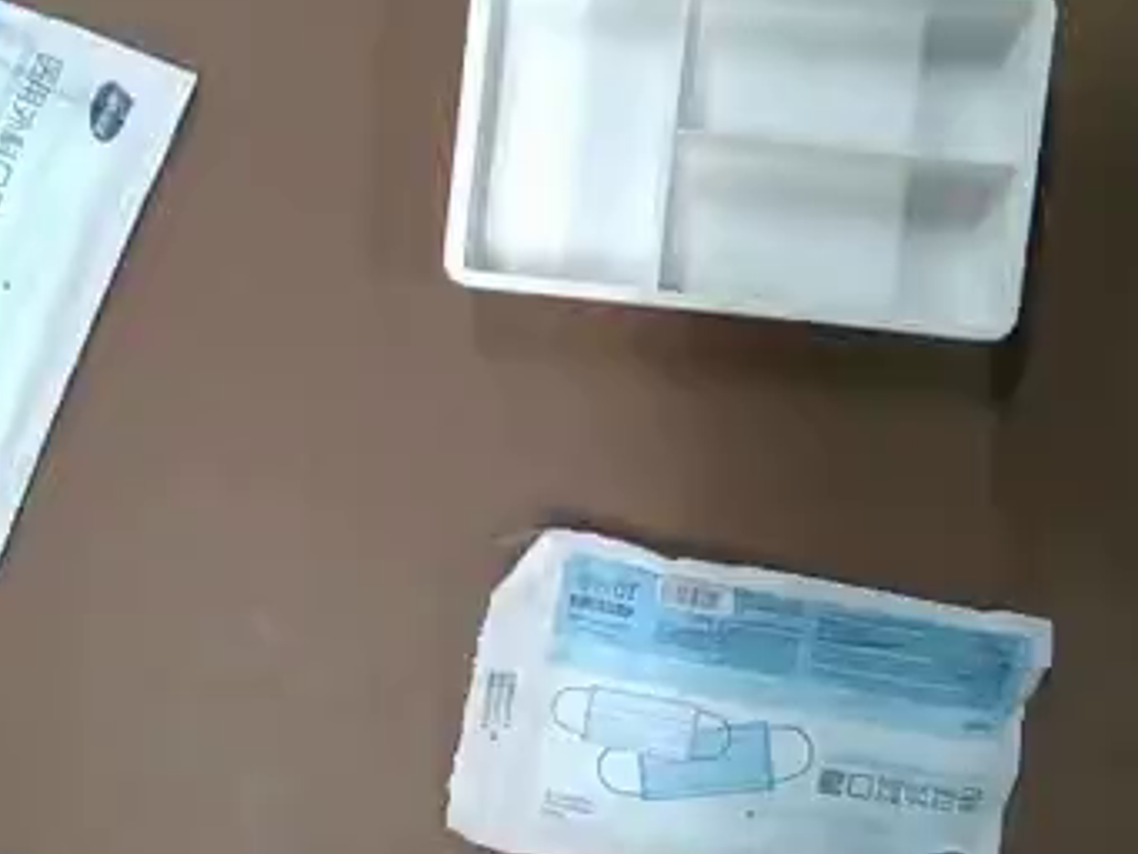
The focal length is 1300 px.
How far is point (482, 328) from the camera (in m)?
0.566
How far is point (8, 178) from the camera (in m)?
0.561
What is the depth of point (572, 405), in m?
0.566
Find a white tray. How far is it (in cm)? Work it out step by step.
Position in the image: (725, 135)
Edges: (463, 105), (1037, 166)
Apparent size = sqrt((1037 - 463)**2 + (166 - 105)**2) = 577 px
Actual size ~ 23.6 cm
Depth = focal length * actual size / apparent size = 1300 * 23.6 / 577 = 53.2 cm
